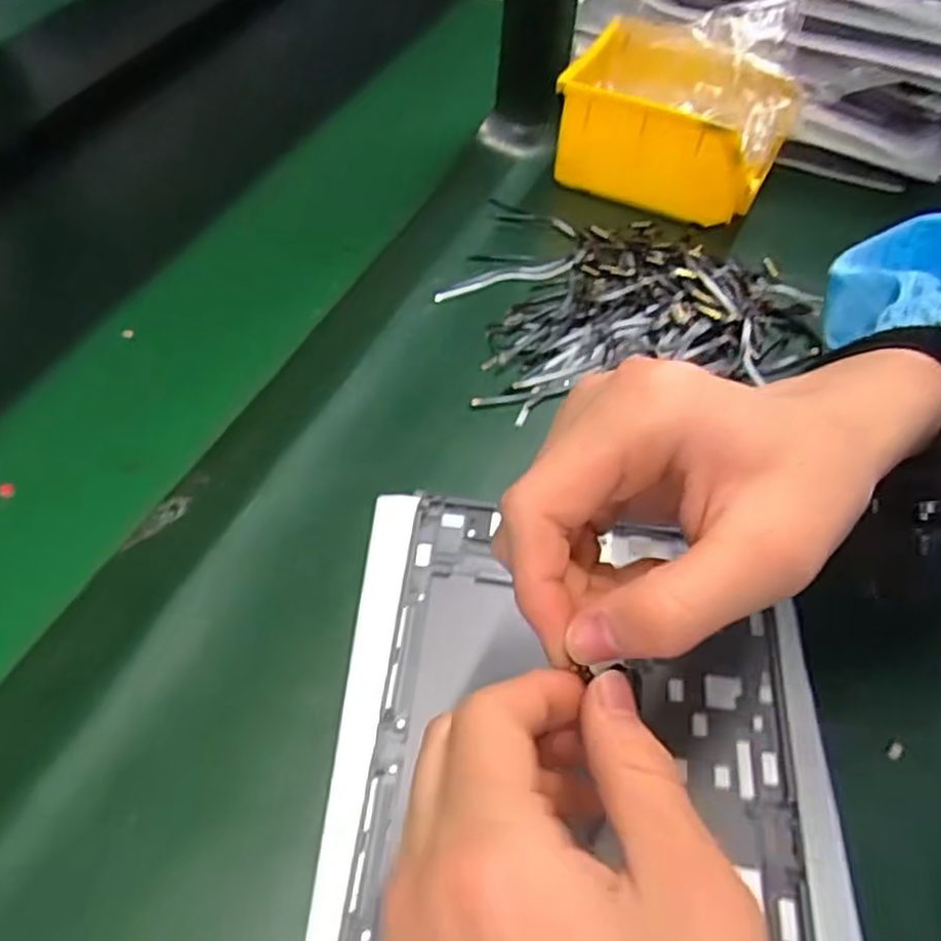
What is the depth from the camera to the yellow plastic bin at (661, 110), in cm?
49.4
